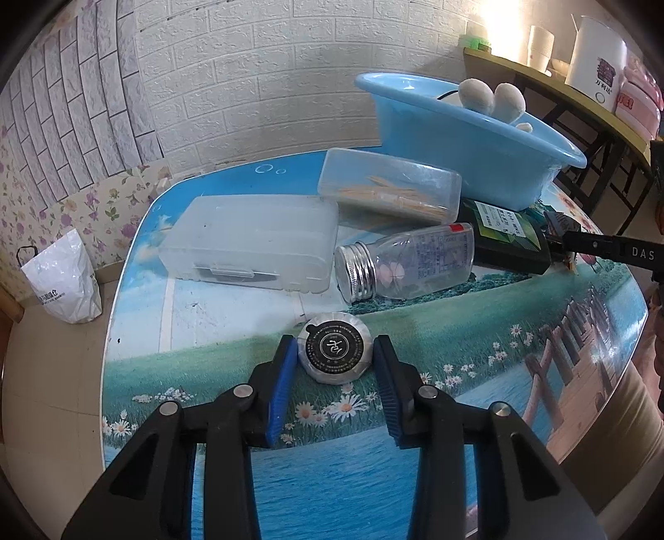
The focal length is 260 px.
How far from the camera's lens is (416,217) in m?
0.150

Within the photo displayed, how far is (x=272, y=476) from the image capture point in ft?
0.288

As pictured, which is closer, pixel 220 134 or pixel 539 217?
pixel 539 217

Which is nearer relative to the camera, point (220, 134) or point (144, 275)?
point (144, 275)

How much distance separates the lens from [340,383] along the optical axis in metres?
0.117

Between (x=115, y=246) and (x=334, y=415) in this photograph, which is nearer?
(x=334, y=415)

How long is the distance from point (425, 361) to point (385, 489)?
0.230 ft

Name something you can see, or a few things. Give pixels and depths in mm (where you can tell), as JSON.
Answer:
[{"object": "picture-printed table", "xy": [477, 353], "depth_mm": 125}, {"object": "white bag", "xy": [62, 283]}, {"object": "black label", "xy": [335, 353], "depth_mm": 121}, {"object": "toothpick box", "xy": [390, 187], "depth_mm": 147}, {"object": "clear lidded case", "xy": [249, 245]}]

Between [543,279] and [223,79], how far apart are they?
2.362 ft

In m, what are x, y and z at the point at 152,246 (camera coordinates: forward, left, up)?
(0.184, 0.160, 0.027)

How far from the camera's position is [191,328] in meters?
0.136

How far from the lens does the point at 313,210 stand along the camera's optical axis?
0.155 metres

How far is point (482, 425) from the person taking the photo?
0.205 ft

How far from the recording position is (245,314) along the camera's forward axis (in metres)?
0.143

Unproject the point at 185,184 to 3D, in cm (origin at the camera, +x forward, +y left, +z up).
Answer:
(24.7, 17.2, 10.7)

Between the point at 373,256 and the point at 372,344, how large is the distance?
4.5 centimetres

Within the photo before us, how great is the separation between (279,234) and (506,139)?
0.530ft

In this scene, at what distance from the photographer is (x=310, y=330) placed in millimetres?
129
